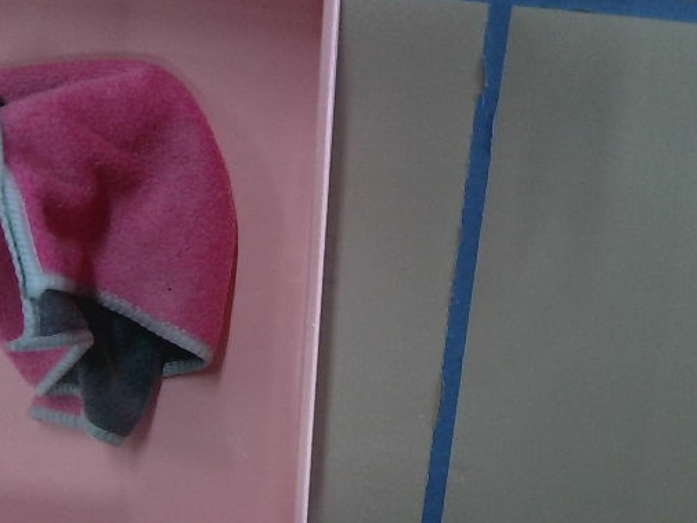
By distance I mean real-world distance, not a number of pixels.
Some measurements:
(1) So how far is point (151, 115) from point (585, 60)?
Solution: Roughly 7.7 inches.
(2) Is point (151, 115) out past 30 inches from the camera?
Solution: No.
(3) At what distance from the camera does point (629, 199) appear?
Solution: Roughly 11.7 inches.
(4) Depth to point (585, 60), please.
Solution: Roughly 11.4 inches.
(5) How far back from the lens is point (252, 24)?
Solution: Roughly 11.6 inches.
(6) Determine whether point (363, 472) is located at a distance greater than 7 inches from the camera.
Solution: Yes.
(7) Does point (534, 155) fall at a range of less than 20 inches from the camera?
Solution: Yes.
